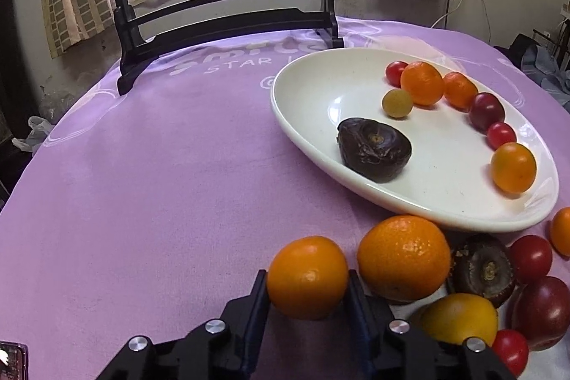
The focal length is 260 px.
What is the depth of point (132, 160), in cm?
18.8
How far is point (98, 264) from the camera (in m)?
0.13
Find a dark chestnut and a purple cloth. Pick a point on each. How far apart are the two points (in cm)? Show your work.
Dark chestnut: pixel (374, 148), depth ≈ 14.4 cm
Purple cloth: pixel (149, 211), depth ≈ 15.6 cm
Difference across the image ≈ 15.2 cm
Depth difference = 15.6 - 14.4 = 1.2 cm
Distance = sqrt(difference across the image^2 + depth difference^2) = sqrt(15.2^2 + 1.2^2) = 15.2 cm
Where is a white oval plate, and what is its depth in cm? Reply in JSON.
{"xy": [445, 184], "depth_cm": 16.0}
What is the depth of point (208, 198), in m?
0.16
